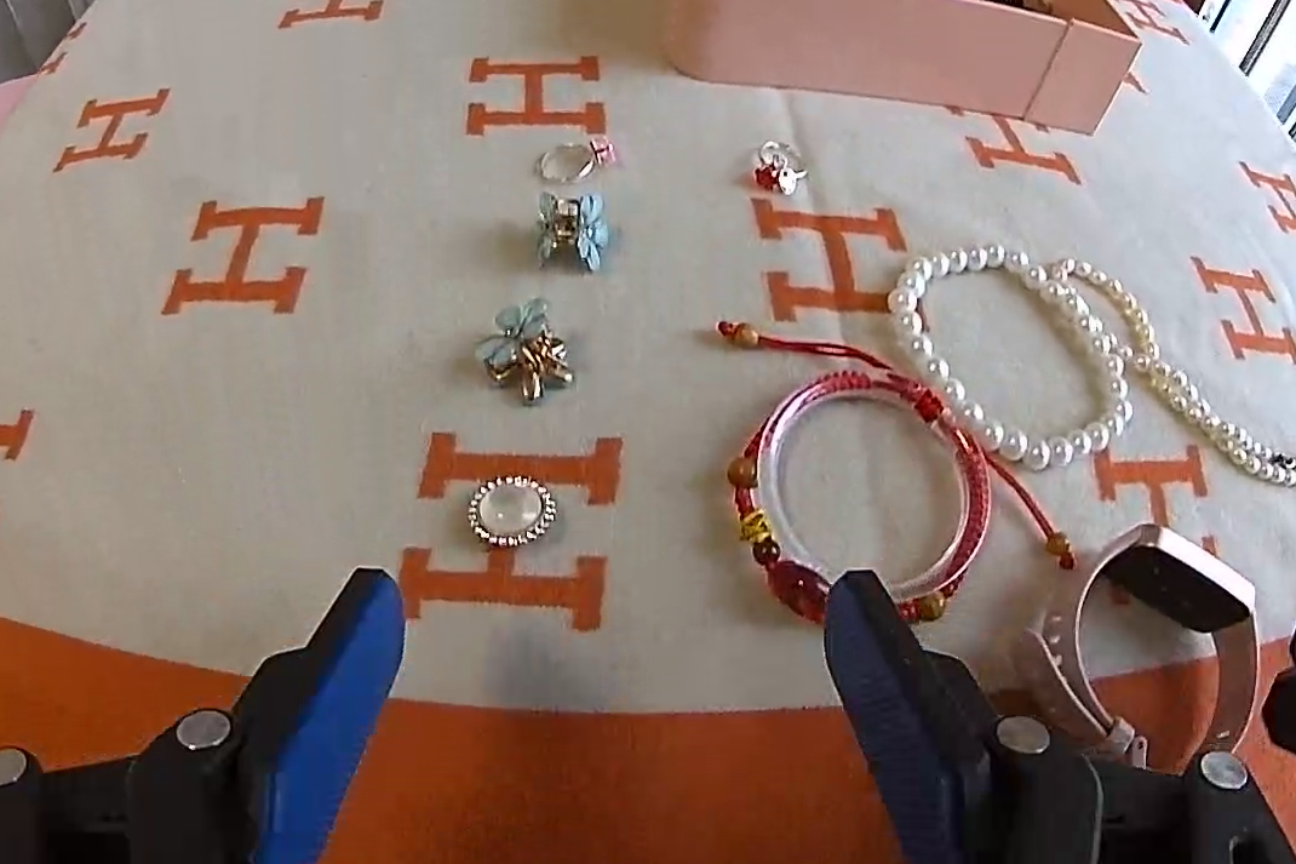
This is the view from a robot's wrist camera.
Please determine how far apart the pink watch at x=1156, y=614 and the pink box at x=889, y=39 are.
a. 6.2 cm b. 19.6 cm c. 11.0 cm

b.

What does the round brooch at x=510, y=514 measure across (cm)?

2.0 cm

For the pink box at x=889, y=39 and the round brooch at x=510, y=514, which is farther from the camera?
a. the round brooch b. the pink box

b.

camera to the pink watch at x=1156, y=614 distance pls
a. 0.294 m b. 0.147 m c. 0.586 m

b.

